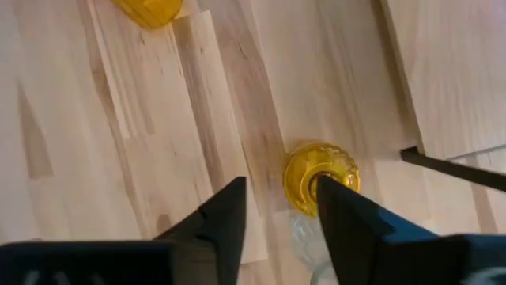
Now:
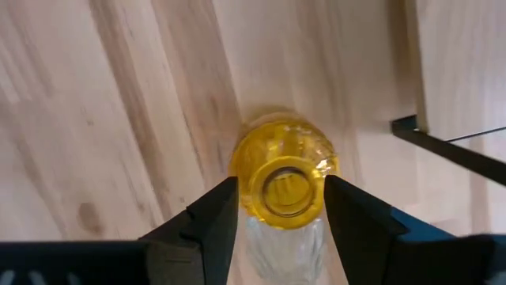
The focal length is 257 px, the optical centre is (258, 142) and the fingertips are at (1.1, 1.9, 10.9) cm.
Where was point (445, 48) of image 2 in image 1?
[429, 94]
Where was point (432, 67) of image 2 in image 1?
[421, 107]
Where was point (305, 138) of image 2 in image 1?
[334, 155]
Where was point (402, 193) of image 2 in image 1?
[416, 207]
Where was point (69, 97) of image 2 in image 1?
[163, 134]
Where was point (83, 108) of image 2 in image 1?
[172, 143]
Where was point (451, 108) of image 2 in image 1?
[440, 136]
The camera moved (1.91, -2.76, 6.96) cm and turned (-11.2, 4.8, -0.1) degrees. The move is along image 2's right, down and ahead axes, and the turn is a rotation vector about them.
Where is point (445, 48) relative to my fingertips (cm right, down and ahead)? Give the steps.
Match in image 1: (429, 94)
Lens distortion: small
With the camera's turn undone = (429, 94) rotated by (11.2, -4.8, 0.1) degrees = (408, 44)
Disparity in x = 408 - 445 = -37 px
Pixels from centre = 408 - 258 = 150 px
Depth = (focal length * move right - pixels from centre * move ahead) / disparity = (257 * 1.91 - 150 * 6.96) / (-37) = (490.87 - 1044) / (-37) = -553.13 / (-37) = 14.9 cm
Right of the camera ~ 11.0 cm
Down from the camera ~ -5.5 cm
Offset = (right, down, depth) - fingertips = (11.0, -5.5, 14.9) - (1.1, 1.9, 10.9) = (9.9, -7.4, 4.0) cm
Between the fingers? no
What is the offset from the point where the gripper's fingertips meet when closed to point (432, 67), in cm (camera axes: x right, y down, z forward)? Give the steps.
Match in image 1: (421, 107)
Lens distortion: small
With the camera's turn undone = (421, 107) rotated by (11.2, -4.8, 0.1) degrees = (399, 57)
Disparity in x = 399 - 432 = -33 px
Pixels from centre = 399 - 258 = 141 px
Depth = (focal length * move right - pixels from centre * move ahead) / disparity = (257 * 1.91 - 141 * 6.96) / (-33) = (490.87 - 981.36) / (-33) = -490.49 / (-33) = 14.9 cm
Right of the camera = (x - centre x) * depth / focal length = (432 - 258) * 14.9 / 257 = 10.1 cm
Down from the camera = (y - centre y) * depth / focal length = (67 - 142) * 14.9 / 257 = -4.3 cm
Offset = (right, down, depth) - fingertips = (10.1, -4.3, 14.9) - (1.1, 1.9, 10.9) = (9.0, -6.2, 4.0) cm
Between the fingers? no
